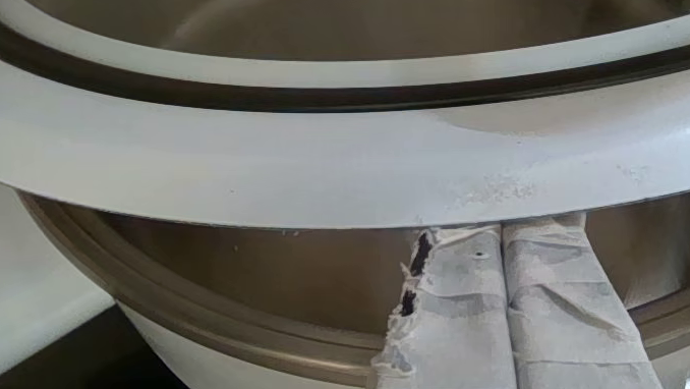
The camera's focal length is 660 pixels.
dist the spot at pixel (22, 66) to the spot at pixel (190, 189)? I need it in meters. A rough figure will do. 0.06 meters
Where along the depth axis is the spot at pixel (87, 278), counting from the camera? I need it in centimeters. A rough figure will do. 21 centimeters
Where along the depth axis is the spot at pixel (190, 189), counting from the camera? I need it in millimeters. 118 millimeters
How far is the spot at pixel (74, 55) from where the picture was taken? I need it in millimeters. 147 millimeters
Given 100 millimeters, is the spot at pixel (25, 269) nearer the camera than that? nope
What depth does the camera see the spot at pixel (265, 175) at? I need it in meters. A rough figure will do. 0.11 meters
